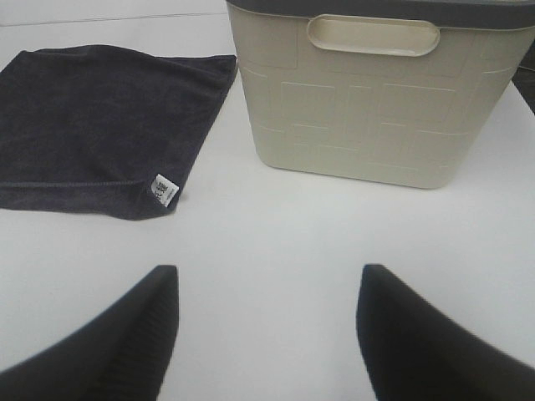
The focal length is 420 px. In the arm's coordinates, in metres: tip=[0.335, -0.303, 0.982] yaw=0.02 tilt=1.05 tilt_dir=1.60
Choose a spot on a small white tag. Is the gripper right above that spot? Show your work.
Small white tag: at (164, 190)
Where the gripper would land: below the image
Gap right in the image ~ -0.103 m
Gap up in the image ~ 0.219 m
Image right, in the arm's axes = (cos(yaw), sin(yaw)) = (cos(0.02), sin(0.02)) = (1.000, 0.020)
Image up, in the arm's axes = (-sin(yaw), cos(yaw)) = (-0.020, 1.000)
Move = gap right * image right + gap up * image up = -0.103 * (1.000, 0.020) + 0.219 * (-0.020, 1.000) = (-0.107, 0.217) m
New position = tip + move = (0.335, -0.303) + (-0.107, 0.217) = (0.228, -0.086) m
Length of the move = sqrt((-0.107)**2 + 0.217**2) = 0.242 m
Lined up (within 0.02 m)? 0.242 >= 0.02, so no
